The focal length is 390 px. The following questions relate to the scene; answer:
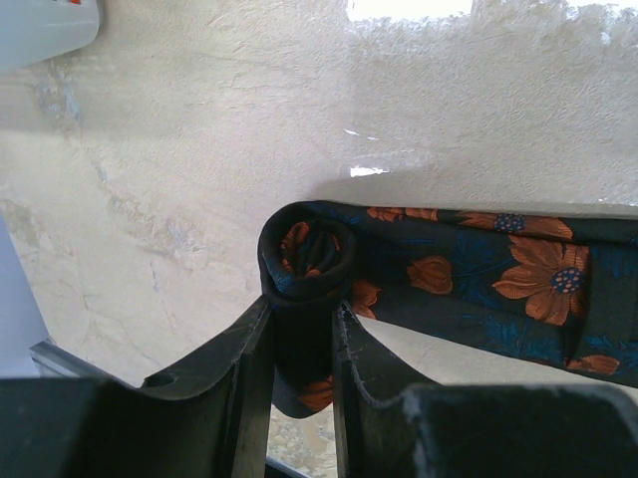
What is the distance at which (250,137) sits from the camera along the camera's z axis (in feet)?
0.626

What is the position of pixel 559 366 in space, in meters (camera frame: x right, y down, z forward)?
(0.091, 0.048, 0.149)

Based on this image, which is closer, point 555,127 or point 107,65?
point 555,127

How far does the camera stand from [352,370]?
81 mm

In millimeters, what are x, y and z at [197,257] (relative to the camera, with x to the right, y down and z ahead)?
(-81, 10, 245)

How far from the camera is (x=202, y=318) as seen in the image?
0.269 m

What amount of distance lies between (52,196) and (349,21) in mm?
273

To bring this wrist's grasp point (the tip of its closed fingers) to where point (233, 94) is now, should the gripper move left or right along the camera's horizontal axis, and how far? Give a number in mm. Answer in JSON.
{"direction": "left", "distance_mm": 36}

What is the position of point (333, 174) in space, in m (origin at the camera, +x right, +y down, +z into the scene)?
(0.004, -0.031, 0.178)

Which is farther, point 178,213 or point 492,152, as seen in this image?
point 178,213

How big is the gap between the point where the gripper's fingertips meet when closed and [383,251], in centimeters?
4.5

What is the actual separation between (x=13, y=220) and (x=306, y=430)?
318 millimetres

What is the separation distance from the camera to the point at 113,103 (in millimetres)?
227

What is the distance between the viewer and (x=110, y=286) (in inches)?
12.25

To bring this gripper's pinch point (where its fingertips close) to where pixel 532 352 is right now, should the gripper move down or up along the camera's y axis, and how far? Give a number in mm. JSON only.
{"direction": "down", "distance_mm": 19}

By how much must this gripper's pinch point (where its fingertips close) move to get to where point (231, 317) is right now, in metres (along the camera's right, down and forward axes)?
(-0.053, 0.024, 0.105)

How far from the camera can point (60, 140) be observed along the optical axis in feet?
0.872

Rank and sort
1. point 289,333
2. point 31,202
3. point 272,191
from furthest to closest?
point 31,202, point 272,191, point 289,333

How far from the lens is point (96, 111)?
0.236 metres

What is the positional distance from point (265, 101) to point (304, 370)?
0.120 meters

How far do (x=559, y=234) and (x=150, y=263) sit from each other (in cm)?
24.9

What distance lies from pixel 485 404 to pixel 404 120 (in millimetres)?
137

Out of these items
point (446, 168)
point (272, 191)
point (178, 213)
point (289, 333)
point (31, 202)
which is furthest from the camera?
point (31, 202)

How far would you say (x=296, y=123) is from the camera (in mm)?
176

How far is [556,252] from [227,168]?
15.6cm

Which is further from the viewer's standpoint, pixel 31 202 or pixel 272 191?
pixel 31 202

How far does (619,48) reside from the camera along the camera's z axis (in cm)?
11.6
